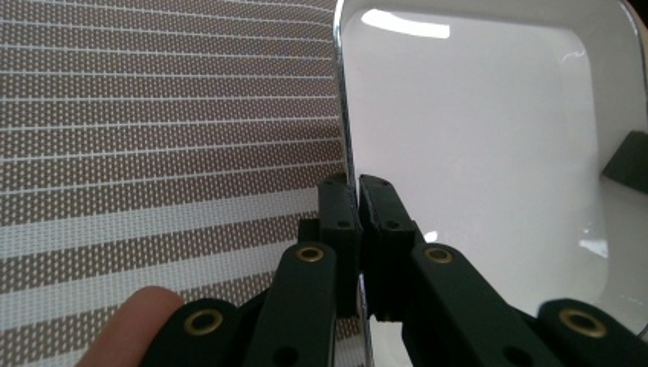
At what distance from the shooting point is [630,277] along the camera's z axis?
0.472 ft

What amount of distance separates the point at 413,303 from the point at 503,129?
0.115 metres

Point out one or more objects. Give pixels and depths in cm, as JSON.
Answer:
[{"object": "tray", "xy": [473, 153], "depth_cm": 14.2}, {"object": "placemat", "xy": [153, 138], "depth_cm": 14.2}]

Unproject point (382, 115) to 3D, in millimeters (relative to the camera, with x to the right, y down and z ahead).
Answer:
(22, -26, 127)

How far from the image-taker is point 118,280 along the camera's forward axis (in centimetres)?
12.0

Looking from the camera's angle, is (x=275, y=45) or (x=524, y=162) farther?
(x=275, y=45)

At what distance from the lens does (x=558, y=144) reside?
0.535 ft

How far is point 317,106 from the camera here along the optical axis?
179mm

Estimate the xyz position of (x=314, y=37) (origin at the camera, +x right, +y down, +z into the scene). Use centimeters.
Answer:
(-0.6, -8.7, 19.7)

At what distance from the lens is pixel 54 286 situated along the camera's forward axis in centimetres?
11.3

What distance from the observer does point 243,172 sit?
5.97 inches

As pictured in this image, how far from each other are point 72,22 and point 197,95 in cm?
6.2

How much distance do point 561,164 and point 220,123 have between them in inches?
6.56

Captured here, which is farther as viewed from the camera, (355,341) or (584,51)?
(584,51)

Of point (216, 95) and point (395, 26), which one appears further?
point (216, 95)

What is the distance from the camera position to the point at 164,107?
0.488 feet

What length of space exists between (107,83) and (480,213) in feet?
0.550

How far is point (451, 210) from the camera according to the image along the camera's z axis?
0.128 m
